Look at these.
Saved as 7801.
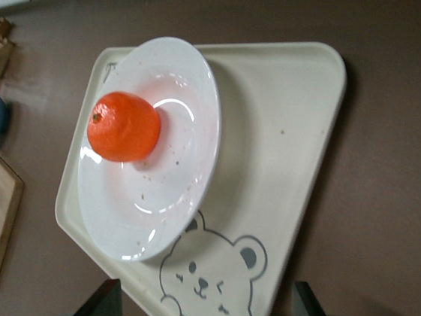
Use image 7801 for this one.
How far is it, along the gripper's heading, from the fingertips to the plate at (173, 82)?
Approximately 16.0 cm
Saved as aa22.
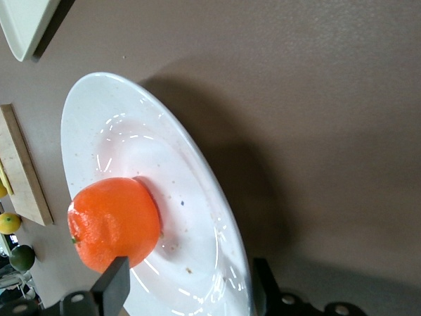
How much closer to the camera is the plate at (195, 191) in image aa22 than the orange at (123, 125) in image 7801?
10.0 cm
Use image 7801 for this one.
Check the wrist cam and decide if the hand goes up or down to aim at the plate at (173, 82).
Up
